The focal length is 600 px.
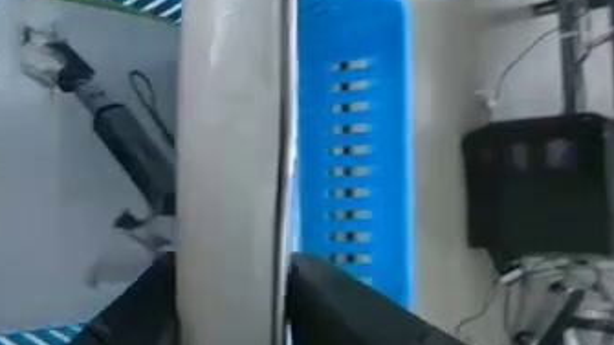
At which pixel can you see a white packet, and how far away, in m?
(233,131), 0.080 m

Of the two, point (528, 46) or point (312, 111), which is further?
point (528, 46)

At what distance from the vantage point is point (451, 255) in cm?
239.0

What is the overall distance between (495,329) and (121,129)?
8.969ft

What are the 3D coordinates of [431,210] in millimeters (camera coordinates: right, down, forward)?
(432, 137, 2275)

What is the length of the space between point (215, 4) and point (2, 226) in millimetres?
84

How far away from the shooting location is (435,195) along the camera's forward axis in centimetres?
230.9

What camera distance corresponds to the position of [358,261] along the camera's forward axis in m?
0.194

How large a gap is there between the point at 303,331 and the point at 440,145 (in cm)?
231.3

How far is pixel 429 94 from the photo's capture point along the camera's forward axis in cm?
231.1

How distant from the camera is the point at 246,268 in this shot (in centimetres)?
8.0

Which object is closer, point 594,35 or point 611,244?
point 611,244

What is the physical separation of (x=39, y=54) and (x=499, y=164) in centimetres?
245.1

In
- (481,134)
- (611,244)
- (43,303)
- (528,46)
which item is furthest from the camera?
(528,46)

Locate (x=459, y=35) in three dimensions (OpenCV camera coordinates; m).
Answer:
(0.586, -0.543, 2.542)

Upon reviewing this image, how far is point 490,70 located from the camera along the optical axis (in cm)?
277.8

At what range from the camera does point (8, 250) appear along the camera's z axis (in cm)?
13.0

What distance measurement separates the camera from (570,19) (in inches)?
102.17
